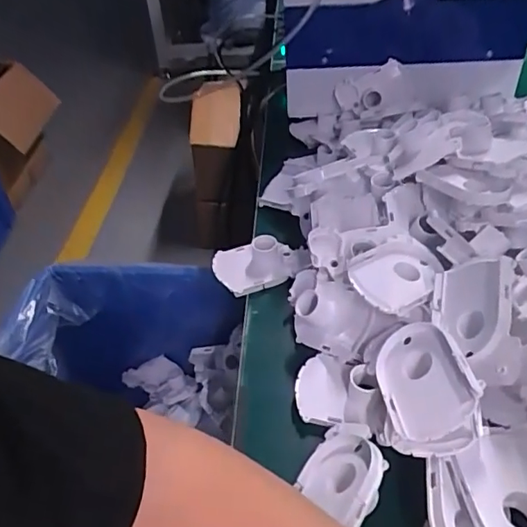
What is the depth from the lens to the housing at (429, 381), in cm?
37.3
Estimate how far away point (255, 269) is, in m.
0.535
